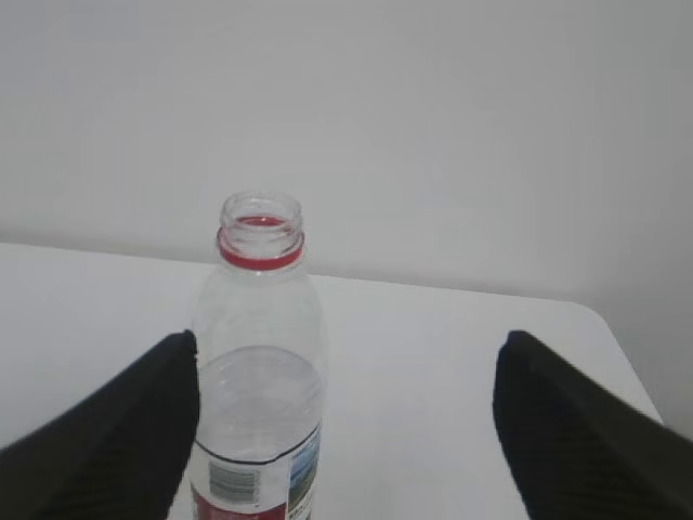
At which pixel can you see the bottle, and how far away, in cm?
(258, 379), 20.6 cm

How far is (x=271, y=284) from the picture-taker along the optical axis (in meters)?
0.190

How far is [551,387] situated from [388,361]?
0.356 meters

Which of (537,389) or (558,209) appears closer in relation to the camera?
(537,389)

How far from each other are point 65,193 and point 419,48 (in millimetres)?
344

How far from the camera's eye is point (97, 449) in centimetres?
7.3

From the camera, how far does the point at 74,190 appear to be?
0.493 m

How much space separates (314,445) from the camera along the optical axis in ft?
0.784

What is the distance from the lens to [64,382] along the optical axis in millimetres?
385

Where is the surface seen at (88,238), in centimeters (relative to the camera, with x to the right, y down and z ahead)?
(-25.5, -0.1, 52.3)

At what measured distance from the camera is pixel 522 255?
1.708 feet

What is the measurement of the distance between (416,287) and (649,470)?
18.08 inches

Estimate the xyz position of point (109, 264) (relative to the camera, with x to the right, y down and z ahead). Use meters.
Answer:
(-0.224, 0.023, 0.500)

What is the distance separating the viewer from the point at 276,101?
1.451ft

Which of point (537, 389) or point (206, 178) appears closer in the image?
point (537, 389)

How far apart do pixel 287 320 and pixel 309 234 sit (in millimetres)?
312

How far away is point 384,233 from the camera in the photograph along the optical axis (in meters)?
0.511
